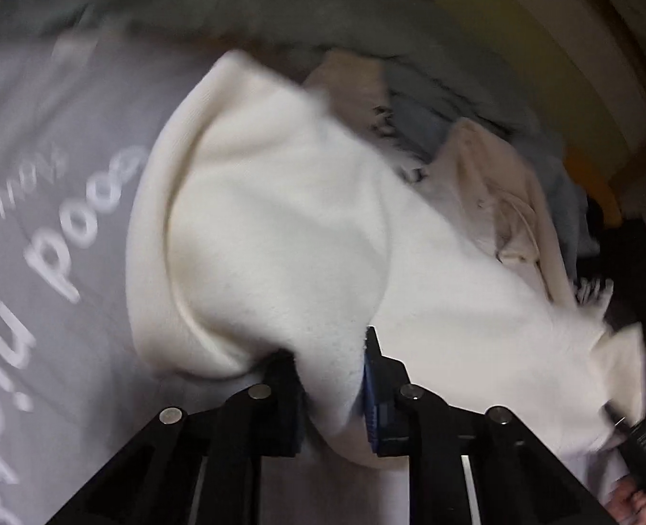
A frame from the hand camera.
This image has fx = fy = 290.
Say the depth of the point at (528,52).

62.5 centimeters

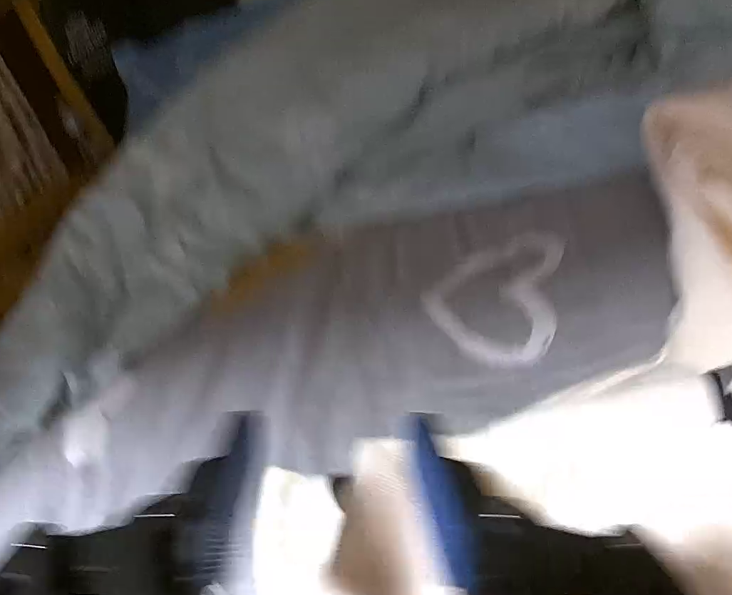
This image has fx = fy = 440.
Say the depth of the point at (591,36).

46.5 centimeters

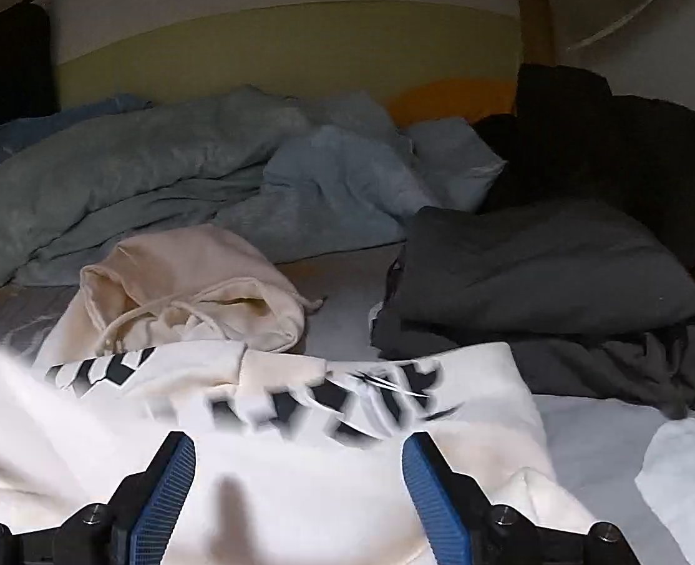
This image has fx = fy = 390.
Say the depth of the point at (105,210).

61.1 centimeters

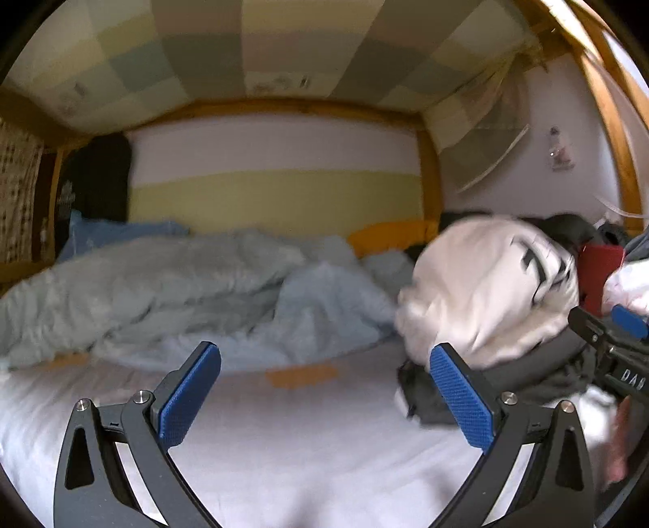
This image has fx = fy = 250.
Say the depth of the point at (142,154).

83.2 centimeters

